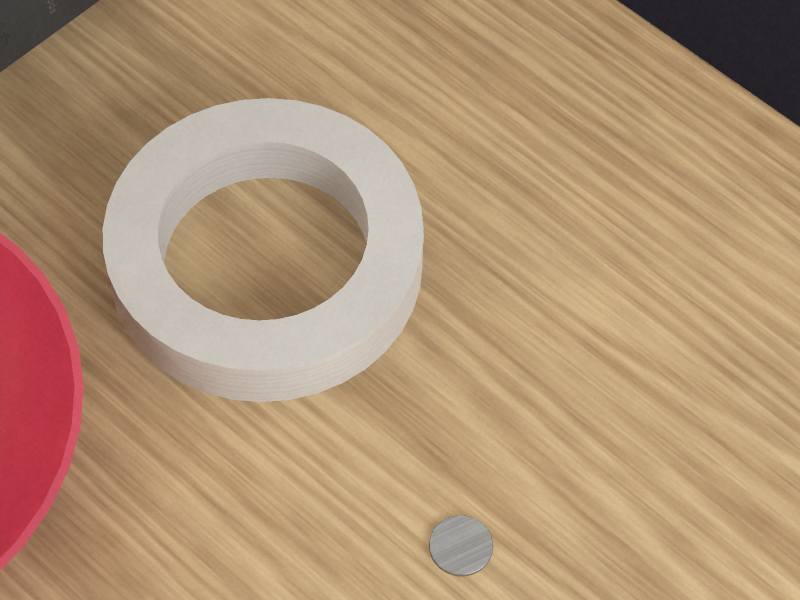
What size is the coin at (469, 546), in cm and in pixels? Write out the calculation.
True span: about 2.2 cm
Endpoints: (429, 546), (492, 546)
Span in the image = 492 - 429 = 63 px
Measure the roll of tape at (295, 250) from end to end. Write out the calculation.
True span: about 11.4 cm
Endpoints: (103, 250), (422, 250)
Span in the image = 422 - 103 = 319 px
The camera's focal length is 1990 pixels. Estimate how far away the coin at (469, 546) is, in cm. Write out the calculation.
Distance = focal length * true span / span in the image = 1990 * 2.2 / 63 = 69.5 cm
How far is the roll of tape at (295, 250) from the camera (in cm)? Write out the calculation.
Distance = focal length * true span / span in the image = 1990 * 11.4 / 319 = 71.1 cm
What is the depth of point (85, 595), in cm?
67.3
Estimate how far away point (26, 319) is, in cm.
69.4
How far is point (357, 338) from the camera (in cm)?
69.6
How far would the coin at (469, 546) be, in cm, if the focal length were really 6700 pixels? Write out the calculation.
Distance = focal length * true span / span in the image = 6700 * 2.2 / 63 = 234.0 cm
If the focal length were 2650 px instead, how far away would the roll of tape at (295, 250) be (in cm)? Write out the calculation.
Distance = focal length * true span / span in the image = 2650 * 11.4 / 319 = 94.7 cm
